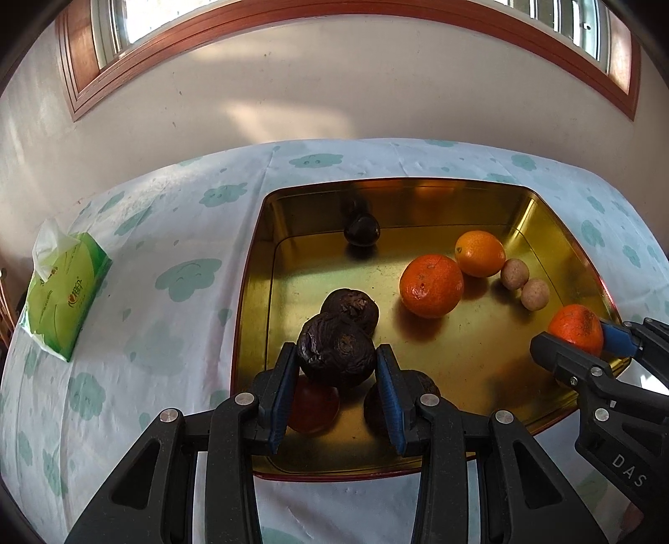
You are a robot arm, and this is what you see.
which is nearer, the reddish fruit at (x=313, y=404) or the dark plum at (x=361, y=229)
The reddish fruit is nearer the lens.
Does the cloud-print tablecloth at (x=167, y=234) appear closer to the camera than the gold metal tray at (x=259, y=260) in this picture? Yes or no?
no
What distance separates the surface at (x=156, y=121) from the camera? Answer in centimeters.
Its depth is about 37.9 cm.
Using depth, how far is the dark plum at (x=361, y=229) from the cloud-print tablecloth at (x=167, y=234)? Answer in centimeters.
Straight line: 21.3 cm.
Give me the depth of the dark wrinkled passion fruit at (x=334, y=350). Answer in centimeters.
The dark wrinkled passion fruit at (x=334, y=350) sits about 10.7 cm away.
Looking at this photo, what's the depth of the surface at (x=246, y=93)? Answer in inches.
I'd estimate 14.5 in.
